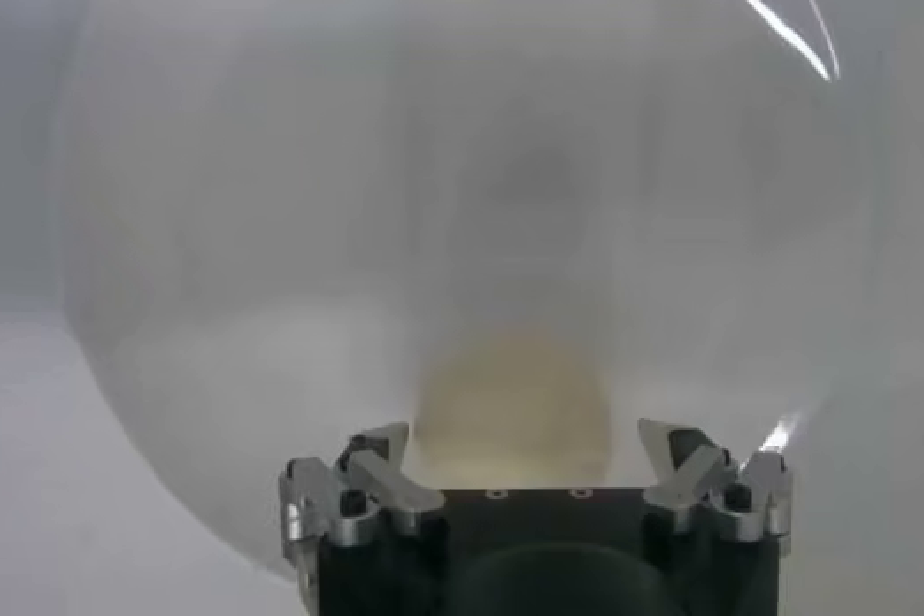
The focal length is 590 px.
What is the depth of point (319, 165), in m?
0.22
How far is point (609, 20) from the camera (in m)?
0.24
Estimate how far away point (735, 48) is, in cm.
25.0
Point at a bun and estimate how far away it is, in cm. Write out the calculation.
Position in the image: (512, 404)
Opposite edges: (416, 410), (609, 410)
Size in pixels = 609 − 416 = 193 px
Actual size ≈ 8.3 cm
Distance = focal length × actual size / size in pixels = 590 × 8.3 / 193 = 25.4 cm
